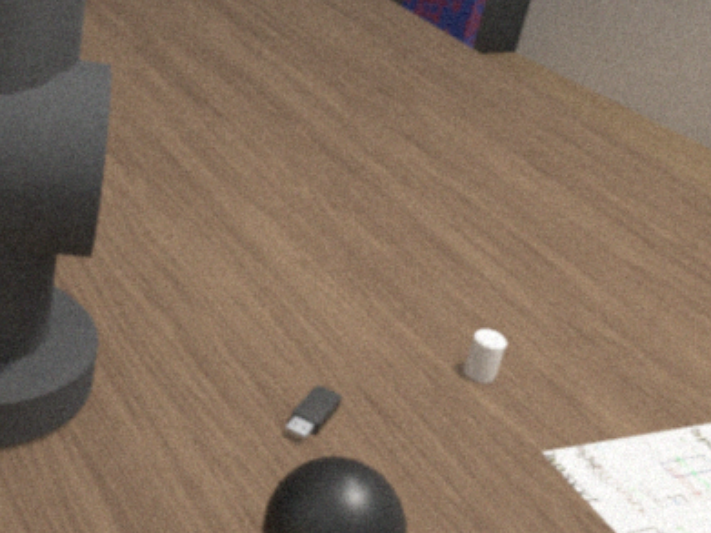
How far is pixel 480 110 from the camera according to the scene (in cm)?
118.5

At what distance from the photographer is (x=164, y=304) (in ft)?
2.311

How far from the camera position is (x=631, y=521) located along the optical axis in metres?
0.621

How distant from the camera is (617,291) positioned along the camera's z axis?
869 mm

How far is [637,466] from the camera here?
668mm

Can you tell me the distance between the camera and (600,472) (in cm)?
65.4

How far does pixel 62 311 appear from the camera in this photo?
60.8 centimetres

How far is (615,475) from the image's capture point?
654 millimetres
